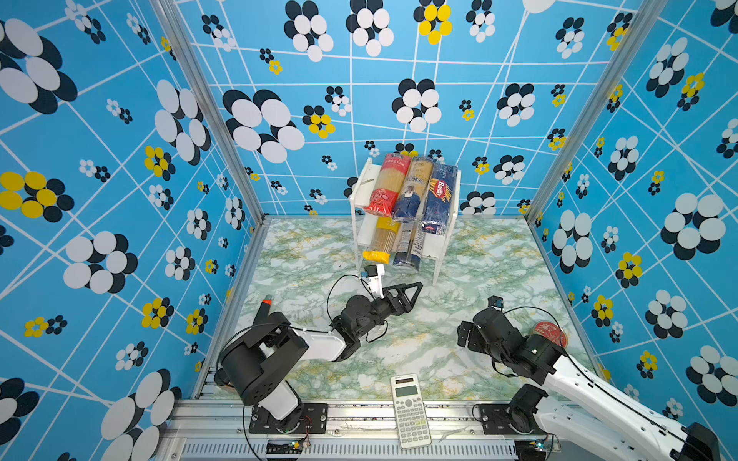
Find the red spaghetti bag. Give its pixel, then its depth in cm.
(383, 201), 74.2 cm
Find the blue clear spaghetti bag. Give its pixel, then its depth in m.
(409, 206), 0.738 m
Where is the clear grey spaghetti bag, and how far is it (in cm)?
(410, 245), 88.1 cm
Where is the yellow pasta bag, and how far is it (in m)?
(388, 228), 0.930 m
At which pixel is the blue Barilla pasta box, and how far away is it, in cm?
(442, 186), 78.4 cm
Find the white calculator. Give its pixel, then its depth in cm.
(409, 412), 74.9 cm
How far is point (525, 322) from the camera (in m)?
0.925
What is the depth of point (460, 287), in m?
1.009
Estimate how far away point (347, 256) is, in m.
1.101
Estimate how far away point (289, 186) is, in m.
1.151
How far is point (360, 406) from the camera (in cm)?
78.4
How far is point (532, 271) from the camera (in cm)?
105.1
